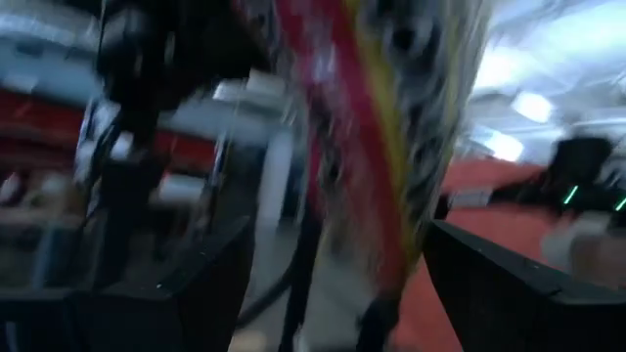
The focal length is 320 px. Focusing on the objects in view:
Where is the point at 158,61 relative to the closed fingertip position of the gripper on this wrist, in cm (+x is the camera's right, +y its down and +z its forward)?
(-10.6, -9.2, 8.4)

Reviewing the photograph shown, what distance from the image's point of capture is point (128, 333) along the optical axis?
0.04 m

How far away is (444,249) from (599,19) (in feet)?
11.50

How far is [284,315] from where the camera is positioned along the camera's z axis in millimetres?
726

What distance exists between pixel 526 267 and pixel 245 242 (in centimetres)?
7.1

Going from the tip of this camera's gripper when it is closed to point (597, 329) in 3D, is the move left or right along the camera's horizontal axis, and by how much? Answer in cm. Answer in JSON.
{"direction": "right", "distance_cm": 3.4}

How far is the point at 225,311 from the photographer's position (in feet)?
0.26

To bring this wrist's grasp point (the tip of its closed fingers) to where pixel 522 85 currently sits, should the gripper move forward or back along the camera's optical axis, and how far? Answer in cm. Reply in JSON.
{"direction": "forward", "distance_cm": 300.7}

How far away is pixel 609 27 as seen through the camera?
249.7 centimetres

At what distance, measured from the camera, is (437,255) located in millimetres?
96

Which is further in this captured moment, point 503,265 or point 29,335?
point 503,265

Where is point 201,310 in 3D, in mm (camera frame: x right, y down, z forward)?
(-24, 28, 66)

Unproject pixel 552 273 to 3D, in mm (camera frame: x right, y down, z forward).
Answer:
(51, 20, 67)

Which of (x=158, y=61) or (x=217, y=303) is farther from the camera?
(x=158, y=61)

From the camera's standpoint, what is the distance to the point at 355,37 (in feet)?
0.24

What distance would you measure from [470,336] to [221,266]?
0.07 metres

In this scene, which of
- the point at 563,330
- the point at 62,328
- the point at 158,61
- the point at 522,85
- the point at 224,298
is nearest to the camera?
the point at 62,328

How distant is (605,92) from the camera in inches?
111.77

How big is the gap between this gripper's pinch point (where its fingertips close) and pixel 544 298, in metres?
0.06

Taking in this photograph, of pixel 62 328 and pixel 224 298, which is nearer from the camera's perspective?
pixel 62 328

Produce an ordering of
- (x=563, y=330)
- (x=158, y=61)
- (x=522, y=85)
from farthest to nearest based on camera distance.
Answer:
(x=522, y=85) → (x=158, y=61) → (x=563, y=330)

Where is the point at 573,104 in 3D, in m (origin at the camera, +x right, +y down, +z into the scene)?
(2.490, -0.723, 3.014)

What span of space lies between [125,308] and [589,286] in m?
0.08

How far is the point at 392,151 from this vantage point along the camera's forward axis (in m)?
0.08

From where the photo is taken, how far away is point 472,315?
0.08 m

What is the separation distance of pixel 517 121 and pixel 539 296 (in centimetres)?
411.9
